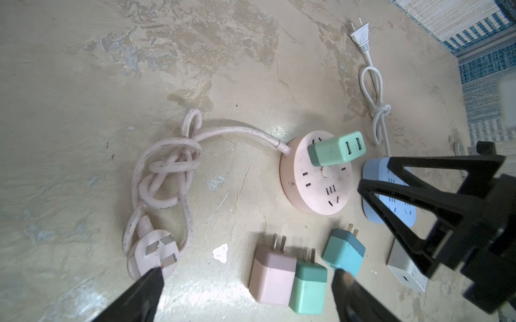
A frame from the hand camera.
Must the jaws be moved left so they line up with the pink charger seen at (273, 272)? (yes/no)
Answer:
No
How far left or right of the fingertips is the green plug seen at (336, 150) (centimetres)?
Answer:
Right by 9 centimetres
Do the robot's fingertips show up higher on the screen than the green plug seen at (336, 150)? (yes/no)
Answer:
No
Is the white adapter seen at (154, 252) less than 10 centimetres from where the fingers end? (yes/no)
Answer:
Yes
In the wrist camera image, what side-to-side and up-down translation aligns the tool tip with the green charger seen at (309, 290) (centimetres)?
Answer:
Right by 7 centimetres, down by 13 centimetres
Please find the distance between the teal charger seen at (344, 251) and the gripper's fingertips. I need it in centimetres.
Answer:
19 centimetres
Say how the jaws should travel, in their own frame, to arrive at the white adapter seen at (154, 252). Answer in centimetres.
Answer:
Left by 7 centimetres, down by 4 centimetres, forward by 3 centimetres
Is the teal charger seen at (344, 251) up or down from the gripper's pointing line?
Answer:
Down
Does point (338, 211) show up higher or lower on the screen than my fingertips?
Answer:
Higher
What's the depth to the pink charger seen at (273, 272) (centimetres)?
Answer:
18 centimetres
